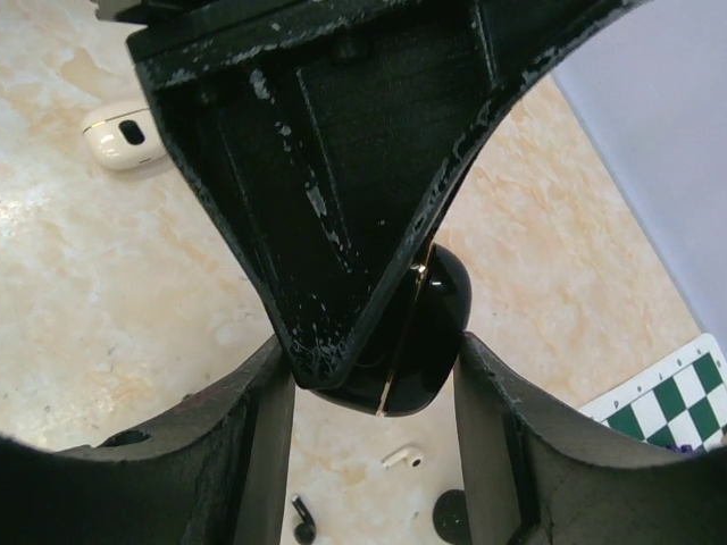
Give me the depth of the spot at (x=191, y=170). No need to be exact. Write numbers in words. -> four inches
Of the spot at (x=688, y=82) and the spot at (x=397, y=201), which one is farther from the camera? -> the spot at (x=688, y=82)
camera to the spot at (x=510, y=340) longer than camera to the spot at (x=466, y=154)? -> yes
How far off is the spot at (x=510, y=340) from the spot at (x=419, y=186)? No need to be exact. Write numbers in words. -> fifteen inches
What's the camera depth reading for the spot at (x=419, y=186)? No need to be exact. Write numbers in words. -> four inches
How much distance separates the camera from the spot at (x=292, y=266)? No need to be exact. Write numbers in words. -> four inches
